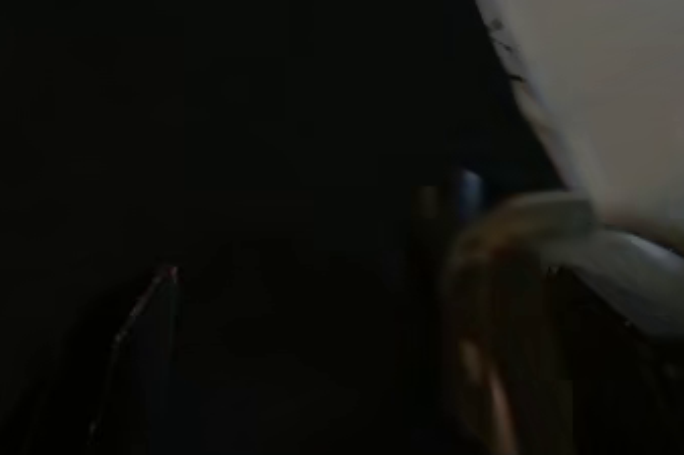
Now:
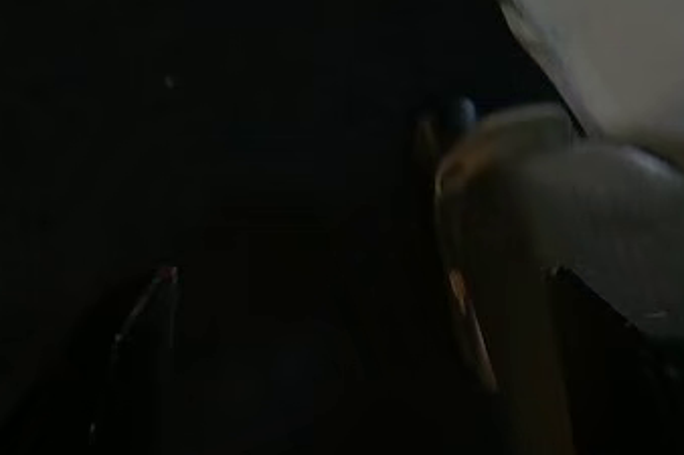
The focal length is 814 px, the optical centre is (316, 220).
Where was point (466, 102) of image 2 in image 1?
[470, 174]
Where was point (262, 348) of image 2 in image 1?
[239, 394]
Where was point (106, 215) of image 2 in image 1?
[98, 243]
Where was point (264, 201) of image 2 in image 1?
[258, 247]
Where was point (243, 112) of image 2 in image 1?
[249, 157]
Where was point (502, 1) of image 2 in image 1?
[514, 79]
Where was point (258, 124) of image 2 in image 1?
[261, 170]
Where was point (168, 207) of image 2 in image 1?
[163, 242]
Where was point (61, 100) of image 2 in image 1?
[68, 124]
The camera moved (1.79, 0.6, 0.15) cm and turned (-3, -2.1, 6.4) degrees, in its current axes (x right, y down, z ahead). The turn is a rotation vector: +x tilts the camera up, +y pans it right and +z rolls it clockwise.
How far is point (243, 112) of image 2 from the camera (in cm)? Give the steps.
Match in image 1: (249, 157)
Lens distortion: small
With the camera's turn undone = (249, 157) rotated by (3, 2.1, -6.4) degrees = (270, 120)
Disparity in x = 270 − 243 = 27 px
Pixels from centre = 270 − 316 = -46 px
Depth = (focal length × move right − pixels from centre × move ahead) / disparity = (814 × 1.79 − (-46) × 0.15) / 27 = (1457.06 − (-6.9)) / 27 = 1463.96 / 27 = 54.2 cm
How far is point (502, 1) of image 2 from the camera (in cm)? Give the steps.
Match in image 1: (514, 79)
Lens distortion: small
With the camera's turn undone = (514, 79) rotated by (3, 2.1, -6.4) degrees = (528, 10)
Disparity in x = 528 − 502 = 26 px
Pixels from centre = 528 − 316 = 212 px
Depth = (focal length × move right − pixels from centre × move ahead) / disparity = (814 × 1.79 − 212 × 0.15) / 26 = (1457.06 − 31.8) / 26 = 1425.26 / 26 = 54.8 cm
